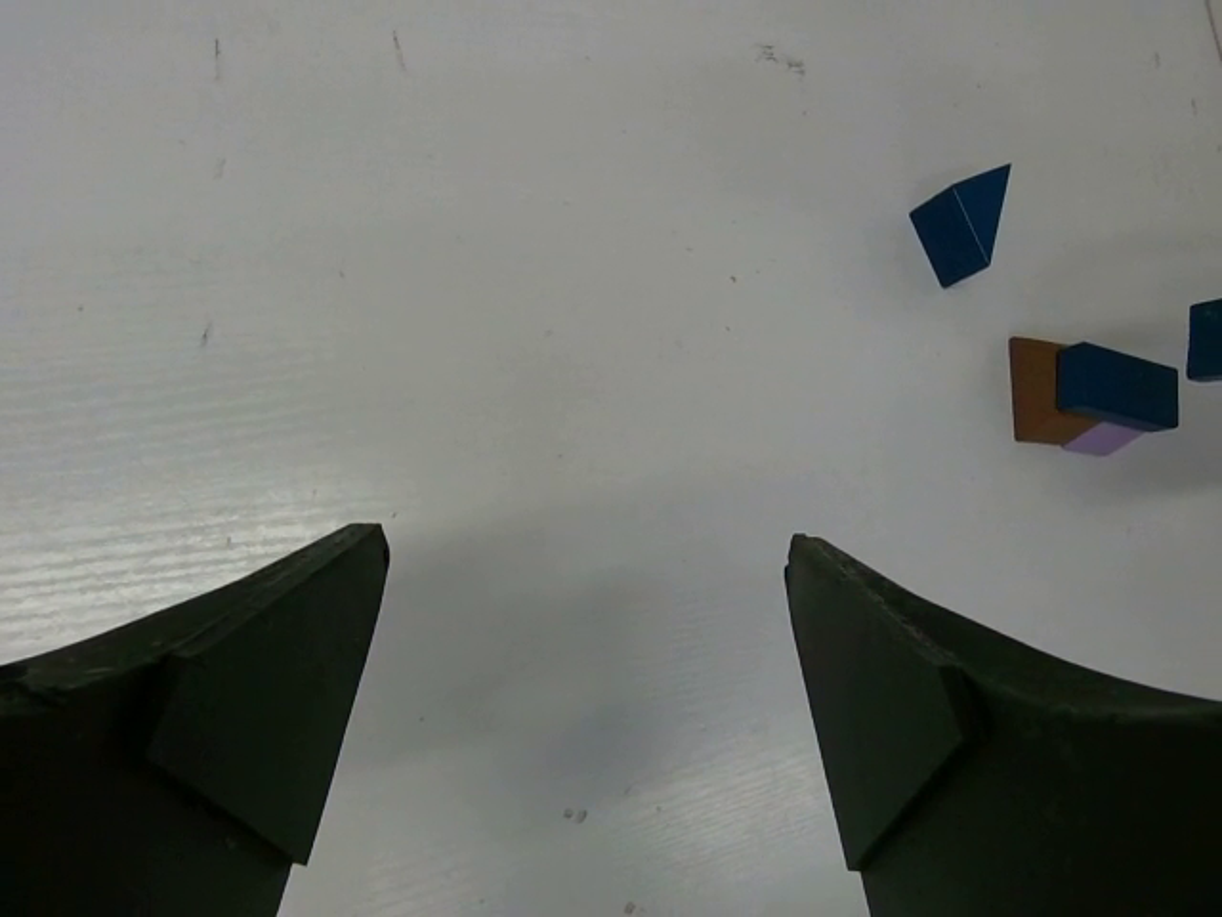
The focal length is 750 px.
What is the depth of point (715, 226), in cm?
32.3
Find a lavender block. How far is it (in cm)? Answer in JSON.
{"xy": [1104, 438], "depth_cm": 36.2}
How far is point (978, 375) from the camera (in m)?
0.360
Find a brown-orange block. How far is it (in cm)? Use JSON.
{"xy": [1045, 425], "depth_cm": 34.9}
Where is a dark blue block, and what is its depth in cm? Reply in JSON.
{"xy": [1207, 314], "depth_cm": 30.1}
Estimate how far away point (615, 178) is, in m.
0.310
